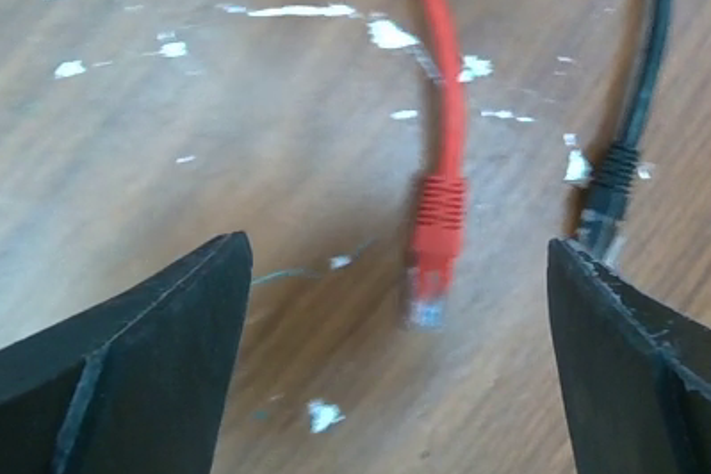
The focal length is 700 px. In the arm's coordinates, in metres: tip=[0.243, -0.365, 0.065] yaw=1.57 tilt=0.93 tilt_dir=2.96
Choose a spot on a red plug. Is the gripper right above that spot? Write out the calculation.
Red plug: at (437, 236)
Where the gripper would land: (361, 237)
Error right in the picture ~ 0.021 m
Error up in the picture ~ 0.001 m
Picture right, in the arm's axes = (cos(yaw), sin(yaw)) = (cos(1.57), sin(1.57)) = (0.001, 1.000)
Picture up, in the arm's axes = (-sin(yaw), cos(yaw)) = (-1.000, 0.001)
Move = error right * picture right + error up * picture up = 0.021 * (0.001, 1.000) + 0.001 * (-1.000, 0.001) = (-0.001, 0.021) m
New position = tip + move = (0.243, -0.365) + (-0.001, 0.021) = (0.242, -0.344) m
Distance to move = sqrt((-0.001)**2 + 0.021**2) = 0.021 m
Lined up (within 0.02 m)? 0.021 >= 0.02, so no
